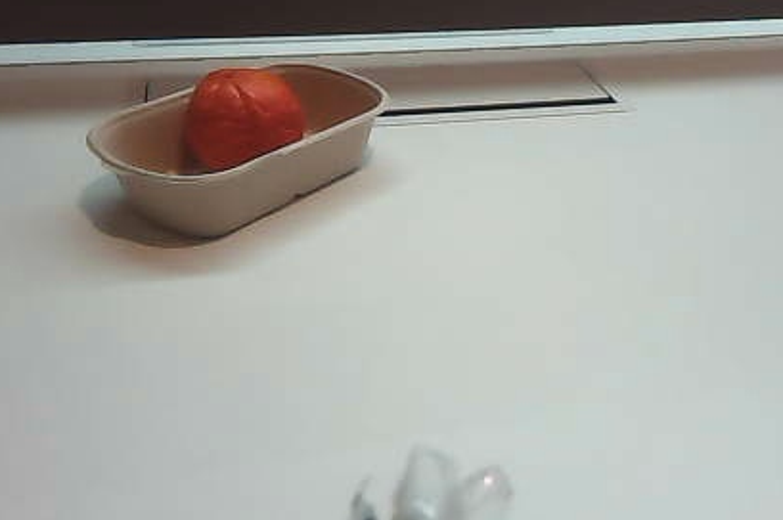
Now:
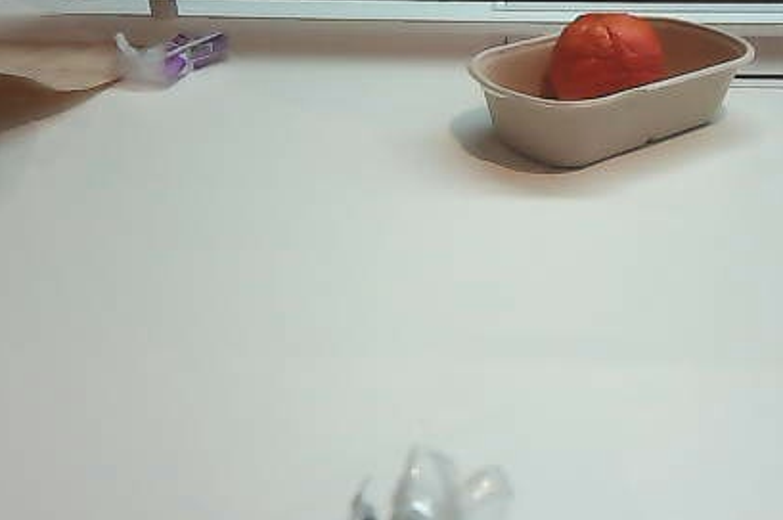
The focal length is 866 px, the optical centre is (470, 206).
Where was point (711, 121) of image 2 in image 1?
[358, 166]
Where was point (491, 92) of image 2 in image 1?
[116, 170]
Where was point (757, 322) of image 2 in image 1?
[397, 390]
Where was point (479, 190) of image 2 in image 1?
[112, 277]
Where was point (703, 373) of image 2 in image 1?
[345, 459]
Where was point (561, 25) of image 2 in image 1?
[207, 62]
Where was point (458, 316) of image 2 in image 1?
[86, 442]
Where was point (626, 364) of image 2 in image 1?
[270, 464]
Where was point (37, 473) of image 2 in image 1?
out of view
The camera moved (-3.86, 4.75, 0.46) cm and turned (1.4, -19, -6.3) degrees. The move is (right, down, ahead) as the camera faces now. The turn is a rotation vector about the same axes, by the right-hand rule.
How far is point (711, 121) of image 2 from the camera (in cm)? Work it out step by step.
Same point in image 1: (358, 166)
Lens distortion: small
With the camera's turn undone = (358, 166) rotated by (-1.4, 19, 6.3) degrees = (652, 191)
Parallax in y = 191 - 121 = 70 px
Pixels from centre = 191 - 206 = -15 px
Depth = (focal length · move down - pixels from centre · move ahead) / parallax = (866 · 4.75 - (-15) · 0.46) / 70 = (4113.5 - (-6.9)) / 70 = 4120.4 / 70 = 58.9 cm
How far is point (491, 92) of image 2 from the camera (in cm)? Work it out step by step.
Same point in image 1: (116, 170)
Lens distortion: small
With the camera's turn undone = (116, 170) rotated by (-1.4, 19, 6.3) degrees = (425, 173)
Parallax in y = 173 - 92 = 81 px
Pixels from centre = 173 - 206 = -33 px
Depth = (focal length · move down - pixels from centre · move ahead) / parallax = (866 · 4.75 - (-33) · 0.46) / 81 = (4113.5 - (-15.18)) / 81 = 4128.68 / 81 = 51.0 cm
